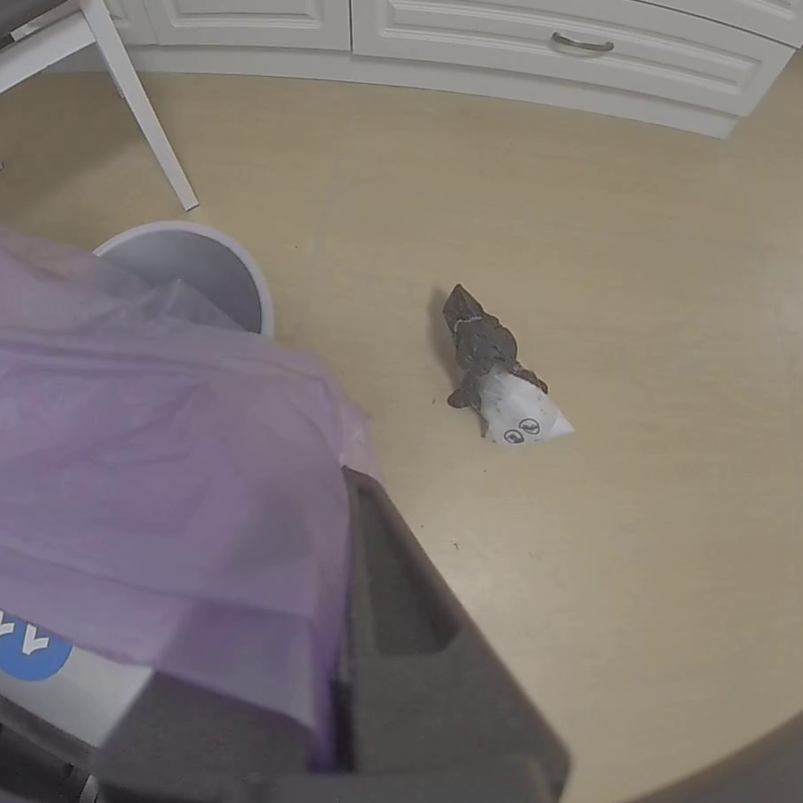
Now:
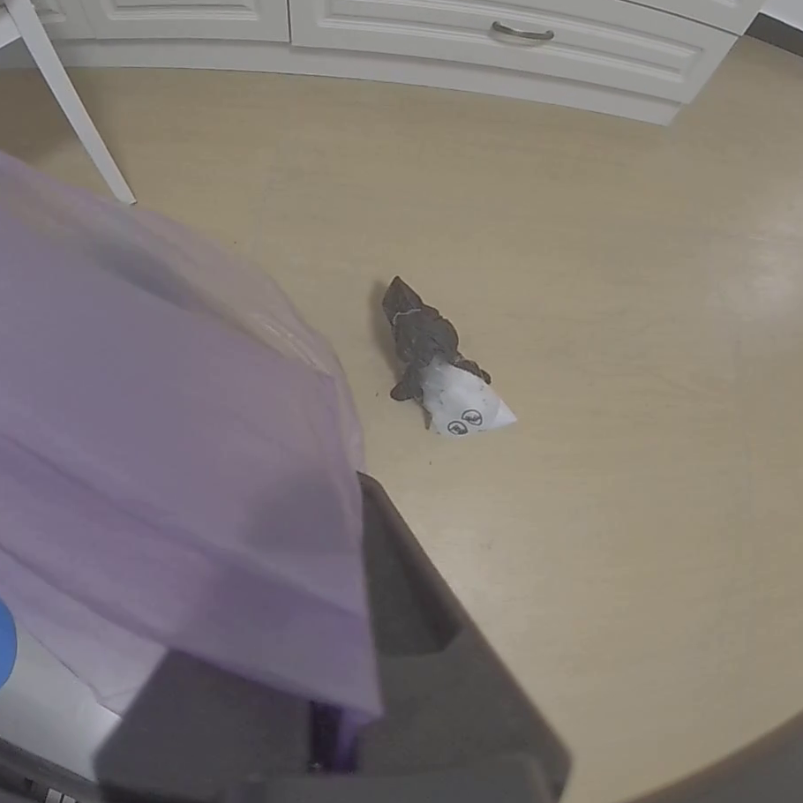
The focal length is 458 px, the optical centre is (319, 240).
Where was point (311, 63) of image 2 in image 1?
[372, 71]
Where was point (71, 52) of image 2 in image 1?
[136, 57]
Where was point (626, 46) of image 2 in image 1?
[685, 57]
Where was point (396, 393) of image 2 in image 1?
[453, 401]
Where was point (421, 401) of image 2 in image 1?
[478, 408]
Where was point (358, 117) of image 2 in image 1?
[418, 126]
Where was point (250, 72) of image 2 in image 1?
[310, 80]
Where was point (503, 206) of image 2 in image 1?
[561, 216]
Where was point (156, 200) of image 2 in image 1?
[219, 203]
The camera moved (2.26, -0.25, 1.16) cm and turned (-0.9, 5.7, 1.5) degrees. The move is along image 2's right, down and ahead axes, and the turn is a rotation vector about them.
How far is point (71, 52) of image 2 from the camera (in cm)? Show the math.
Same point in image 1: (136, 57)
Lens distortion: too large to triangulate
Depth by eye ~ 85.5 cm
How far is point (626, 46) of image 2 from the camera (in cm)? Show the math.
Same point in image 1: (685, 57)
Lens distortion: too large to triangulate
Depth by eye ~ 66.6 cm
